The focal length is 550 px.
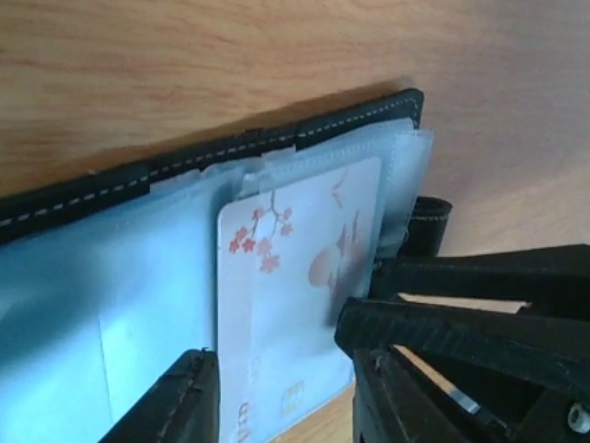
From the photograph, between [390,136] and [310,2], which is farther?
[390,136]

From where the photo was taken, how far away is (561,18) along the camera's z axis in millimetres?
251

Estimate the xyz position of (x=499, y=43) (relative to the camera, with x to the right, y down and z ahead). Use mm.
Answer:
(81, -70, 212)

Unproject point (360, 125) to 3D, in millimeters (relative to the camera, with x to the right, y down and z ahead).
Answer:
(18, -27, 154)

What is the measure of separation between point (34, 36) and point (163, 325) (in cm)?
6.3

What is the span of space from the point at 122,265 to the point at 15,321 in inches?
0.82

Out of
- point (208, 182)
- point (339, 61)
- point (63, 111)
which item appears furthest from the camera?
point (339, 61)

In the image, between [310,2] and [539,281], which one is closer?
[310,2]

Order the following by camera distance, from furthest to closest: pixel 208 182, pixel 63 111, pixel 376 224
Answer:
pixel 376 224
pixel 208 182
pixel 63 111

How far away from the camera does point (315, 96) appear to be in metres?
0.142

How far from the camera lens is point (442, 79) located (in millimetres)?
188

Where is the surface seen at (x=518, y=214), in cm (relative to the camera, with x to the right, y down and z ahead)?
(12.8, -0.4, 31.3)

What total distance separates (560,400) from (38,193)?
13.4cm

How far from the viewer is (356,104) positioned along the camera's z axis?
0.156 m

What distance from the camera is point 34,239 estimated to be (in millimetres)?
90

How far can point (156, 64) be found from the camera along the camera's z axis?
0.103m

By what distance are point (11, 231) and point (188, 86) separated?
1.73 inches

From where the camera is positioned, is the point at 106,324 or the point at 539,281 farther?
the point at 539,281

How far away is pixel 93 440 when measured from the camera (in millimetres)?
112

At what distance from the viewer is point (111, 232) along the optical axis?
0.099m

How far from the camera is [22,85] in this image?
8.6 cm

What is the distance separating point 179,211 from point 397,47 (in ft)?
0.295

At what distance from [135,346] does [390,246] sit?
9.3cm
